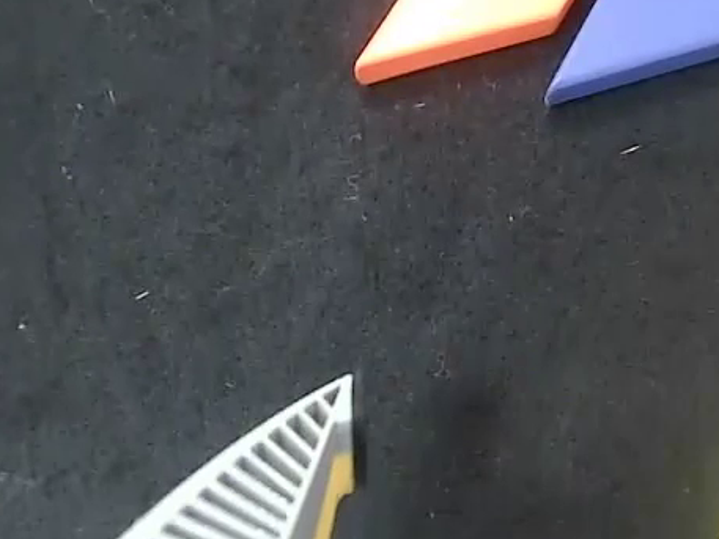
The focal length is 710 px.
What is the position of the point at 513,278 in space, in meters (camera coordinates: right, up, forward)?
(0.034, -0.002, 0.155)

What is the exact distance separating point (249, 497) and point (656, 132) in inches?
4.79

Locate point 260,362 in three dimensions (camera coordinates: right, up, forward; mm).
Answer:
(-21, -20, 155)

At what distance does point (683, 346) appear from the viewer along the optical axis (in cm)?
14.8

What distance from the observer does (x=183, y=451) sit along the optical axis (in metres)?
0.151

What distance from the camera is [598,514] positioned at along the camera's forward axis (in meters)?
0.140

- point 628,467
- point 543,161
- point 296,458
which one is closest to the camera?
point 296,458

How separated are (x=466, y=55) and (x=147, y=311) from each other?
0.094 metres

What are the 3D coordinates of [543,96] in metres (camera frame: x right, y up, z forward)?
(0.043, 0.040, 0.167)

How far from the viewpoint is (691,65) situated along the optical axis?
0.541ft

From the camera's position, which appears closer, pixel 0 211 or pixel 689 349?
pixel 689 349

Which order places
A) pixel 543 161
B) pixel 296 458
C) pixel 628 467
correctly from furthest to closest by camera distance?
pixel 543 161 > pixel 628 467 > pixel 296 458

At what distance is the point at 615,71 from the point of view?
16.0cm

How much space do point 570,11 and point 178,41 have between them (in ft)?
0.312

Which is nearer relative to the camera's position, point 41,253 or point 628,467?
point 628,467

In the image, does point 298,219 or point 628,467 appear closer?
point 628,467

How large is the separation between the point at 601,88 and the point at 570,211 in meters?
0.031

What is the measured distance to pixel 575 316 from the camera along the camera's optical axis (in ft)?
0.497

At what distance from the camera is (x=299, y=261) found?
161 millimetres

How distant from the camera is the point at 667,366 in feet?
0.482

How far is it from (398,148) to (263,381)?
6.1cm

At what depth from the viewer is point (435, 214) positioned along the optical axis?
161 millimetres

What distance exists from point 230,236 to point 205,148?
0.023 m
